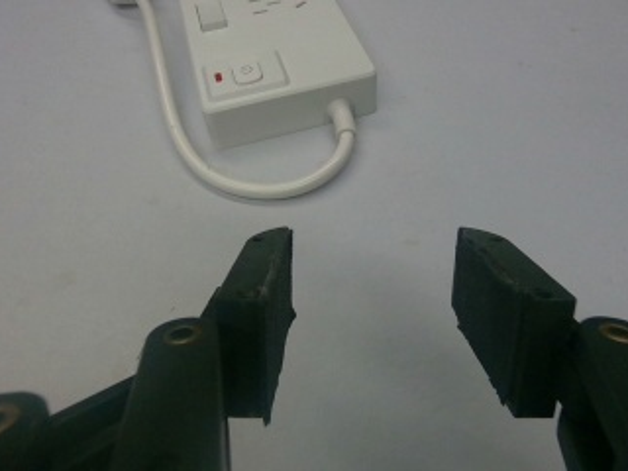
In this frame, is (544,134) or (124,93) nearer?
(544,134)

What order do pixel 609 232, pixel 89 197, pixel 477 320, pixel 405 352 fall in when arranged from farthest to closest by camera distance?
pixel 89 197, pixel 609 232, pixel 405 352, pixel 477 320

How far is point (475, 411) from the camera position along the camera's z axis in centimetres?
14.2

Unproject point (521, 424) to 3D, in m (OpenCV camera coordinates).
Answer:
(0.069, 0.063, 0.138)

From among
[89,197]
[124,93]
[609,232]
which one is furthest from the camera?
[124,93]

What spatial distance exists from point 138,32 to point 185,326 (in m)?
0.267

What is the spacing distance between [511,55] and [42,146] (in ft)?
0.861

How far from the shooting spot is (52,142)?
226 millimetres

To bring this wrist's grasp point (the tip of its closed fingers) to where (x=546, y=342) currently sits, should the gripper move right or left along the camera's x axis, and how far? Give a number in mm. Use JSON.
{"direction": "right", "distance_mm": 25}

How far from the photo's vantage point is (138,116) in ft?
0.765

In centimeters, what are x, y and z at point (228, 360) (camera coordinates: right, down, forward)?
(-1.5, 2.2, 7.5)

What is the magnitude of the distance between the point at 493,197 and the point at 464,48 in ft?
0.367

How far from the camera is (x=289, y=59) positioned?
21.2 cm

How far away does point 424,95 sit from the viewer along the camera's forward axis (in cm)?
22.8

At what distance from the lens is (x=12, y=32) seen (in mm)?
284

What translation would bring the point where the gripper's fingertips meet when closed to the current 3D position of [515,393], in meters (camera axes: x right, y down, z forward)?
(0.021, 0.022, -0.038)

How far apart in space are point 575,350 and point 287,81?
0.172 metres

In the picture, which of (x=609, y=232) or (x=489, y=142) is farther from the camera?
(x=489, y=142)

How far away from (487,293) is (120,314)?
14.2 centimetres

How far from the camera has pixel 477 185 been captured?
0.194m

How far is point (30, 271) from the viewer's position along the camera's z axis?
0.184 m

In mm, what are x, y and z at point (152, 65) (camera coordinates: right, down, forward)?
(-96, -101, 257)

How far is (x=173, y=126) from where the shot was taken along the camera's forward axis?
0.214m

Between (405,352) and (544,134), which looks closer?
(405,352)

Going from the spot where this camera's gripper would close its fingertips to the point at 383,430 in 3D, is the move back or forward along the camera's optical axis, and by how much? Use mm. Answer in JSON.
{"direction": "forward", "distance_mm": 29}

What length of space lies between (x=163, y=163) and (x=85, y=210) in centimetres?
4.1

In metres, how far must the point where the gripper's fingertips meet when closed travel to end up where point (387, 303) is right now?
0.059
